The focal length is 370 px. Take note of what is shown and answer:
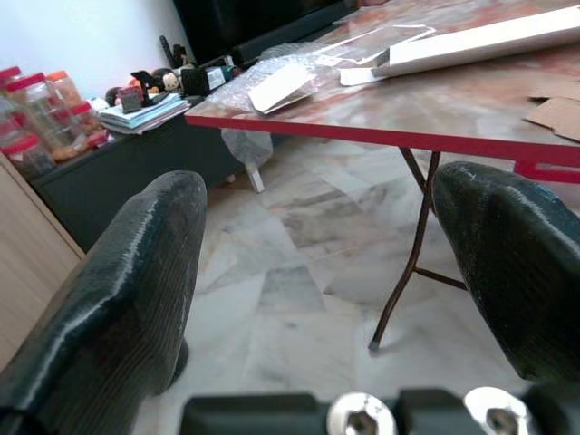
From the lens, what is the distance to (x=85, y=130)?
1260 millimetres

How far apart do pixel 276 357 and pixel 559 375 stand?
104.5cm

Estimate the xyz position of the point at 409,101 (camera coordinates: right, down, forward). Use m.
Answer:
(0.133, -0.123, 0.399)

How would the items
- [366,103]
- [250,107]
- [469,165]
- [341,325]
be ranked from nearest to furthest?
[469,165] < [366,103] < [250,107] < [341,325]

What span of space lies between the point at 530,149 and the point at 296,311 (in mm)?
938

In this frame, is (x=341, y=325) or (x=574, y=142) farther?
(x=341, y=325)

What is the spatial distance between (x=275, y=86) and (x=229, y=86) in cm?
20.3

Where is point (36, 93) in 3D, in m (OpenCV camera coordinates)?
(-0.764, -0.366, 1.107)

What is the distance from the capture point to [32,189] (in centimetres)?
96.8

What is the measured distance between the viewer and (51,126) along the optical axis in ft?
3.787

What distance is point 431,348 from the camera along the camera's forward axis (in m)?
0.919

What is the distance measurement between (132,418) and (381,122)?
36.0 centimetres

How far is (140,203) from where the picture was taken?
0.071 metres

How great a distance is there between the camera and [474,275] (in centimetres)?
8.2

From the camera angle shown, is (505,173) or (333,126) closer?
(505,173)

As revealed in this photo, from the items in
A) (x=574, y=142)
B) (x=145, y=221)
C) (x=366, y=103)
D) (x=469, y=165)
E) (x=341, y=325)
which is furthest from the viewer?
(x=341, y=325)

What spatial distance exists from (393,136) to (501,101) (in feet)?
0.340

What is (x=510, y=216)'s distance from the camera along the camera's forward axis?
6.7cm

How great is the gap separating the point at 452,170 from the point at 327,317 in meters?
1.053

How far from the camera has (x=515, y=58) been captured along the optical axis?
0.411 m

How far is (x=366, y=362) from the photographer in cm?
94.3

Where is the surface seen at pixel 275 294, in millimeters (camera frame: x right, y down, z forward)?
(-43, 271, 1224)

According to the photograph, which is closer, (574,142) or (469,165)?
(469,165)
